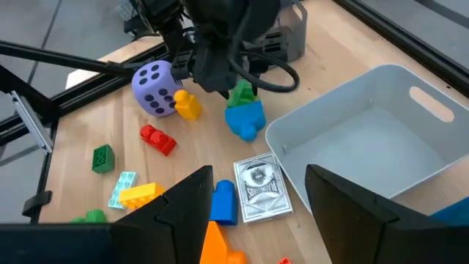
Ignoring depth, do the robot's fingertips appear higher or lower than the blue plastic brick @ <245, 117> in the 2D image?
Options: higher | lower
lower
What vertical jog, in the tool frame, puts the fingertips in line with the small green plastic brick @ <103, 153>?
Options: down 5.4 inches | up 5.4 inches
down 5.4 inches
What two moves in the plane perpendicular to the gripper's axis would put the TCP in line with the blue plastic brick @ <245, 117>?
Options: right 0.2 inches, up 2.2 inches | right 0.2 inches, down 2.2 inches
right 0.2 inches, down 2.2 inches
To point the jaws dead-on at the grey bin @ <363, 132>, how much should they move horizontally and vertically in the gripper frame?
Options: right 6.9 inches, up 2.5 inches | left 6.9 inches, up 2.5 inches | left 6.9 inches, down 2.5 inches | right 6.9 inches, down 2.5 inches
right 6.9 inches, down 2.5 inches
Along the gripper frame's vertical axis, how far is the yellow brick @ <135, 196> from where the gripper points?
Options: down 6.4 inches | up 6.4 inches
down 6.4 inches
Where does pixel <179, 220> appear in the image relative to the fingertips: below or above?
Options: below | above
below
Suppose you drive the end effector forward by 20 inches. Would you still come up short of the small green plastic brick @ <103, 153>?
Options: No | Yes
No
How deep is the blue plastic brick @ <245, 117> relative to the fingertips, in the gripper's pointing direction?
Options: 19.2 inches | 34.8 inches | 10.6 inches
10.6 inches
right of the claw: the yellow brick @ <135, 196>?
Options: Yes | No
No
